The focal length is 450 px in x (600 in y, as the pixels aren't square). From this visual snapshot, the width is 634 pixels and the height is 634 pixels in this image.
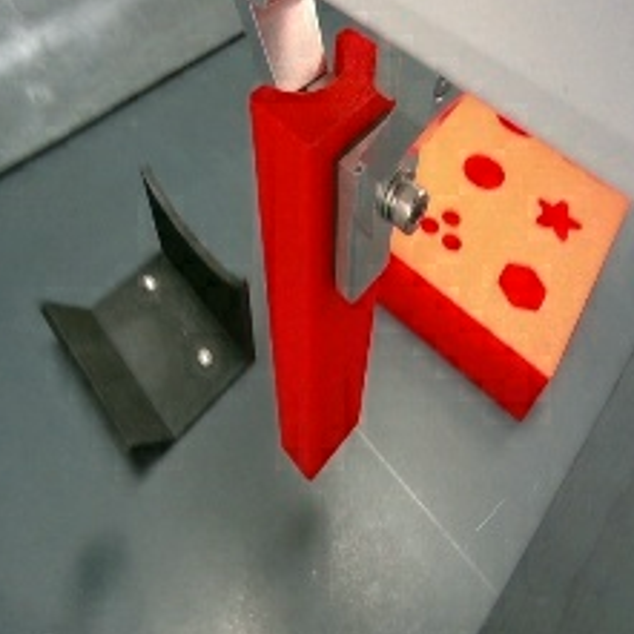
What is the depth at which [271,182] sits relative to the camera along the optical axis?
140 millimetres

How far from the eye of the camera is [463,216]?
361 mm

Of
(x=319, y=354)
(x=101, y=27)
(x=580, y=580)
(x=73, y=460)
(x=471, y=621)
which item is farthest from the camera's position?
(x=101, y=27)

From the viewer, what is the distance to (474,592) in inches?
11.09

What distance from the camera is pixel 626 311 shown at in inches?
15.28

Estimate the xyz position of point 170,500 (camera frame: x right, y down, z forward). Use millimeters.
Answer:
(-100, 94, 301)

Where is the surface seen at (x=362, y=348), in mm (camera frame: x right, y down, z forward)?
(21, 11, 208)

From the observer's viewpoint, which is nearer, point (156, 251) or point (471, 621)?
point (471, 621)

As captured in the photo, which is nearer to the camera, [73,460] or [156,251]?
[73,460]

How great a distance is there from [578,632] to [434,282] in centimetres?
18.1

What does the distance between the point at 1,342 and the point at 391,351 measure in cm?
31.2

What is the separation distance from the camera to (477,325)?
31.9cm

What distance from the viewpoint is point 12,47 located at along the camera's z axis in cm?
43.4

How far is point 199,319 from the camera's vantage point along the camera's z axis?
0.359 m

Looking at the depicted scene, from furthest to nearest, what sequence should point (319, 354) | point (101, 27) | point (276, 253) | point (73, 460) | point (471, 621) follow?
point (101, 27) → point (73, 460) → point (471, 621) → point (319, 354) → point (276, 253)

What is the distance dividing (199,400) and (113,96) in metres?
0.300

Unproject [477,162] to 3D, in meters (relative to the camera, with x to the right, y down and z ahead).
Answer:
(0.140, -0.101, 0.392)

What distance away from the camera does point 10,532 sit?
0.941 feet

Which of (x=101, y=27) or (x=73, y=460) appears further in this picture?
(x=101, y=27)

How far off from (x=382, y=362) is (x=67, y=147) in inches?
14.22

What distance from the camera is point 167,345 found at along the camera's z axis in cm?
34.7

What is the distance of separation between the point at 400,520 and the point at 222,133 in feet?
1.124

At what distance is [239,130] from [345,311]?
34.6 centimetres
